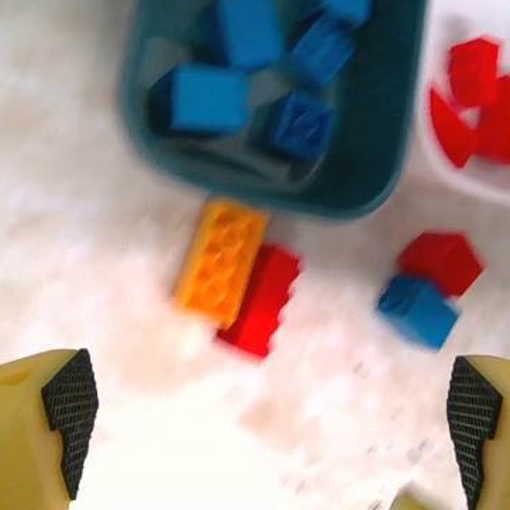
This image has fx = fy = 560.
A scan reads the image's pixels row by row starting from the top. Which does it reach first, the blue brick located at (197, 99) or the blue lego located at (413, 306)?
the blue brick
In 'from the camera, the blue brick located at (197, 99) is on the ___ of the blue lego located at (413, 306)', which option is incorrect, left or right?
right
Sliding a ruler held flat across the picture from its bottom edge upward, which of the blue brick located at (197, 99) or the orange lego located at (213, 279) does the ruler reach first?
the orange lego
Suppose the blue lego located at (413, 306) and a cup placed at the exact middle of the image trade positions. Which way does the blue lego located at (413, 306) travel, left or right?
left
